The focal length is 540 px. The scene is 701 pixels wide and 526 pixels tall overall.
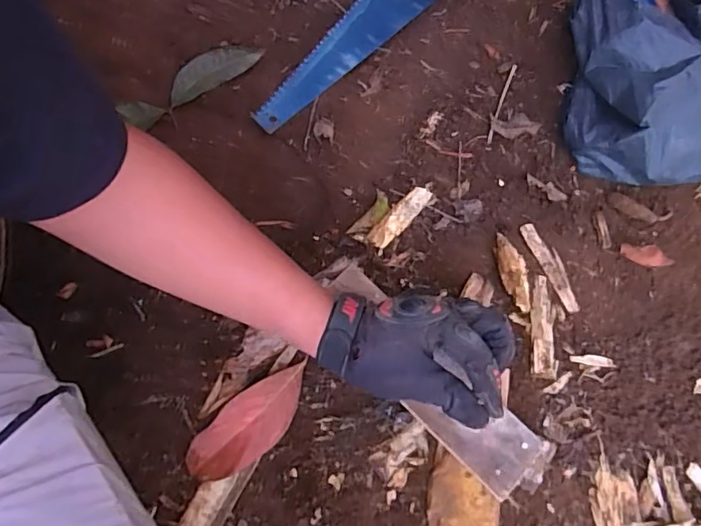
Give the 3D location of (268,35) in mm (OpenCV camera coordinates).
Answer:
(-95, -266, 623)

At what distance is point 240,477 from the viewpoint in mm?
507

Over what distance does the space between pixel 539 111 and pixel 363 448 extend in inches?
17.00

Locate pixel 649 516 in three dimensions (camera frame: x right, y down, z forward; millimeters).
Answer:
(280, 237, 506)

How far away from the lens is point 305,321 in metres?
0.453

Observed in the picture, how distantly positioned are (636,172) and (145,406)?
1.819 ft

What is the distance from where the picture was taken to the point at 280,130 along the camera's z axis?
594 millimetres

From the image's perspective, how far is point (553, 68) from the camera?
63.8cm

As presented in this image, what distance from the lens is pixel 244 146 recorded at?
59.9 cm

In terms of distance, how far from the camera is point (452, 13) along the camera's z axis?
658mm

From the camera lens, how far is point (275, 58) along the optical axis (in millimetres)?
617

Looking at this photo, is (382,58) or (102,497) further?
(382,58)

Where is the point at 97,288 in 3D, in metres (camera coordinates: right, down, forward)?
(-0.238, 0.022, 0.544)

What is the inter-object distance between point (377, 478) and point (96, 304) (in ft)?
1.009

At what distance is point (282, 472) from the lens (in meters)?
0.511

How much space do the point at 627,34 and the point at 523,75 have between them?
134mm

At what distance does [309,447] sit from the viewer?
1.697 ft

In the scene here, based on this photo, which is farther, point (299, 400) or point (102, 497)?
point (299, 400)

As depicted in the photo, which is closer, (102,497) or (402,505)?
(102,497)

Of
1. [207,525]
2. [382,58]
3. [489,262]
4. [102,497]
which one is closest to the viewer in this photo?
[102,497]

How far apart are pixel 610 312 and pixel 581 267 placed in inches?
2.12

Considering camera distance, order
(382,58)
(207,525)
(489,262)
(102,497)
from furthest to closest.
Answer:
(382,58), (489,262), (207,525), (102,497)

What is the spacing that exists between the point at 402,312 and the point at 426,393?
0.214 feet
